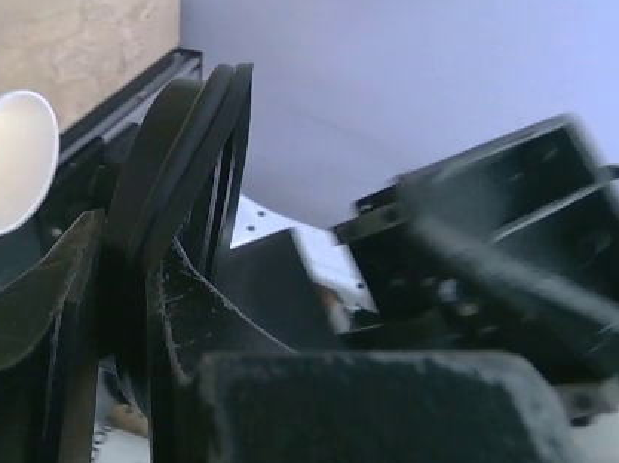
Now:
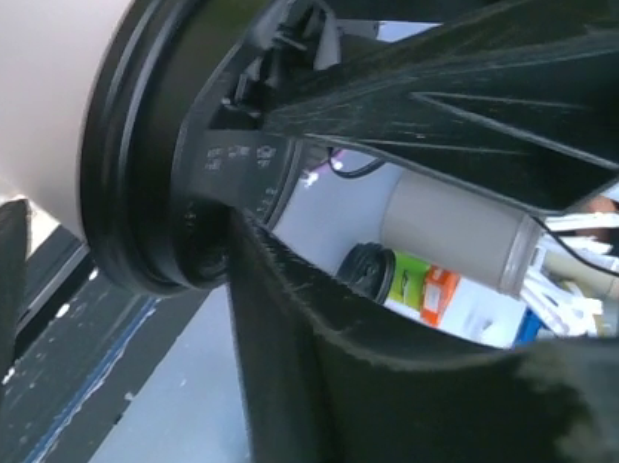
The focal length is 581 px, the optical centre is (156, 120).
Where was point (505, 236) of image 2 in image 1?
hidden
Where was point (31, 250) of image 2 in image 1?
out of view
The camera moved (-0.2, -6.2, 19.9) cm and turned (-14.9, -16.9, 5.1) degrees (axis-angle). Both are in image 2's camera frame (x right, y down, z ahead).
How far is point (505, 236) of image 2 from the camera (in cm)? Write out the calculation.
Same point in image 1: hidden, so can't triangulate
Estimated depth: about 63.4 cm
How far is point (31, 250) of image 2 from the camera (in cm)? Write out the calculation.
Same point in image 1: out of view, so can't triangulate
Estimated depth: about 26.8 cm
